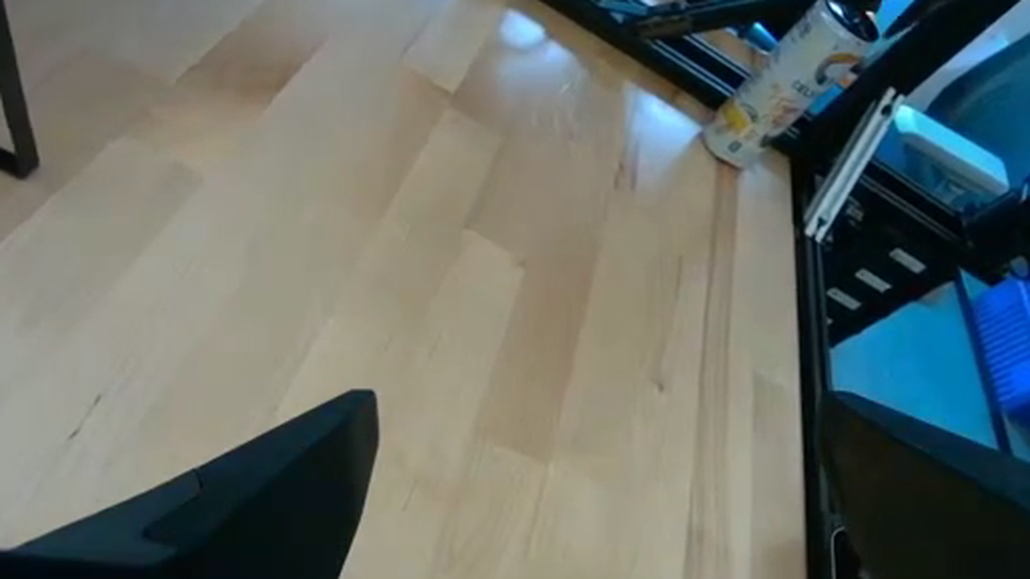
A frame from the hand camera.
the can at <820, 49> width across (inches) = 1.9
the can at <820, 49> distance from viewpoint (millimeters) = 505
